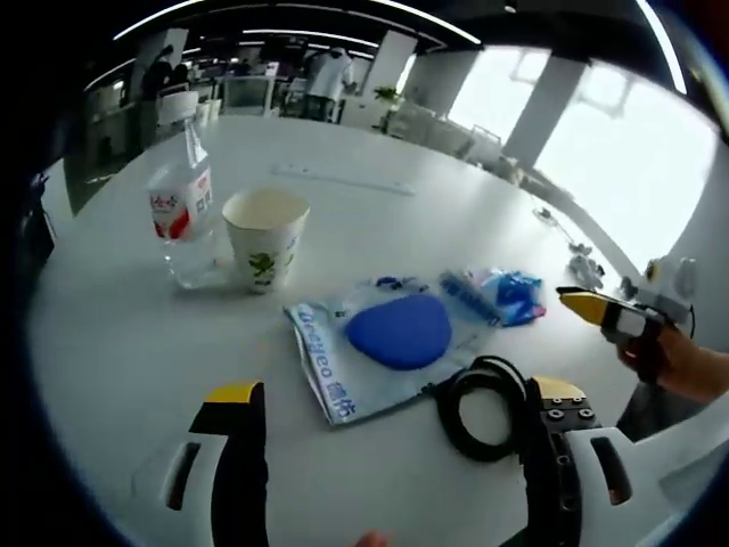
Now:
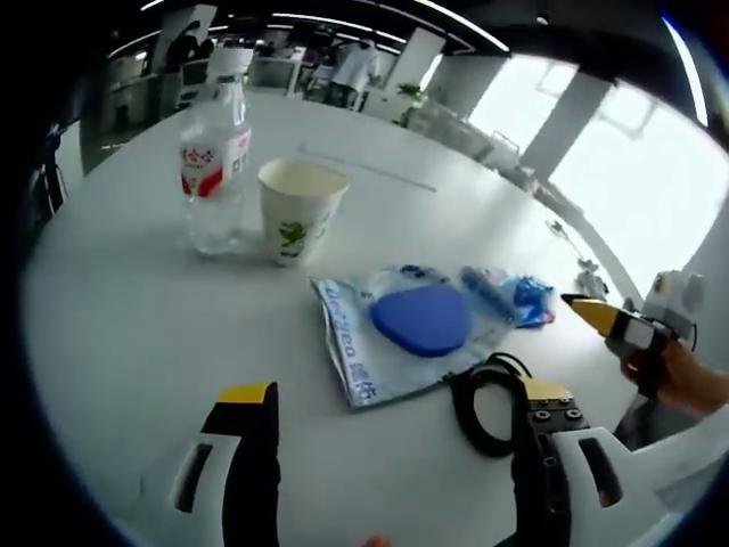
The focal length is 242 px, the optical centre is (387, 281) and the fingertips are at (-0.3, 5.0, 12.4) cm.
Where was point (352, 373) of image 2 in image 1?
[329, 393]
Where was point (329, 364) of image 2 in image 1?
[306, 386]
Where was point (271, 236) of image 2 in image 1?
[243, 267]
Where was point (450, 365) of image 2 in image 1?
[431, 375]
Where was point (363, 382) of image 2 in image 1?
[342, 400]
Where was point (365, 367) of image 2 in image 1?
[342, 386]
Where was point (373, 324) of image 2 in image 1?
[348, 342]
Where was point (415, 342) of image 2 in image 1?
[393, 356]
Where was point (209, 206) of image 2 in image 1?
[183, 245]
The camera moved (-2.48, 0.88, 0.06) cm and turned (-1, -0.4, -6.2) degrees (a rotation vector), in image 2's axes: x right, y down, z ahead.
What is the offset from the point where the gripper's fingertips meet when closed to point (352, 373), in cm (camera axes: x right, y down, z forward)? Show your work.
Match in image 1: (329, 393)
Lens distortion: too large to triangulate
Estimated depth ~ 16.0 cm
Right of the camera ~ -2.5 cm
Down from the camera ~ 6.4 cm
Offset = (right, down, depth) - fingertips = (-2.5, 6.4, 16.0) - (-0.3, 5.0, 12.4) = (-2.2, 1.4, 3.6) cm
Between the fingers? no
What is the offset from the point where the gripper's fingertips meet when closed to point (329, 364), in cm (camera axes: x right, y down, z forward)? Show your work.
Match in image 1: (306, 386)
Lens distortion: too large to triangulate
Estimated depth ~ 17.1 cm
Right of the camera ~ -4.4 cm
Down from the camera ~ 6.2 cm
Offset = (right, down, depth) - fingertips = (-4.4, 6.2, 17.1) - (-0.3, 5.0, 12.4) = (-4.1, 1.2, 4.7) cm
Between the fingers? no
